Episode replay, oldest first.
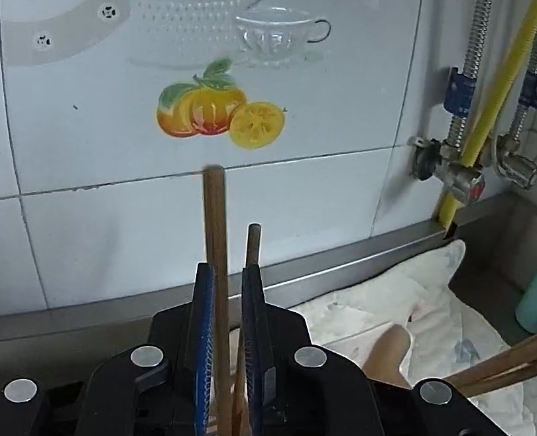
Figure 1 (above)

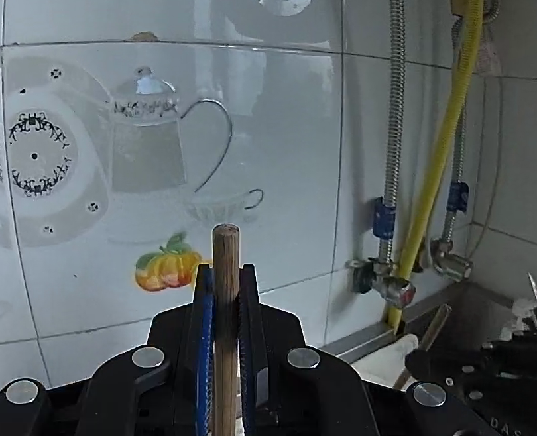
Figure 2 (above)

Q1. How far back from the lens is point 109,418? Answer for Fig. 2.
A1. 6.3 cm

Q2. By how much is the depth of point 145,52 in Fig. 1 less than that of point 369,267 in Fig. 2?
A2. 27.1 cm

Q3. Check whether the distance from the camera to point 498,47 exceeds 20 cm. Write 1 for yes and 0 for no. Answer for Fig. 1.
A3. 1

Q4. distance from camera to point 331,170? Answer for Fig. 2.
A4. 43.9 cm

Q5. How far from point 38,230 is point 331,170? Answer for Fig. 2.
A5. 29.9 cm

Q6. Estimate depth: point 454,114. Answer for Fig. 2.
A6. 42.2 cm

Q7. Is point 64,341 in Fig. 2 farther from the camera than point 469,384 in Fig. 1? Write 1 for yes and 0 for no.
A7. 1

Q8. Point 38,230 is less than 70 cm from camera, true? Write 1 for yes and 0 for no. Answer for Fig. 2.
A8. 1

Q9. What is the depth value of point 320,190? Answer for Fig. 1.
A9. 36.8 cm

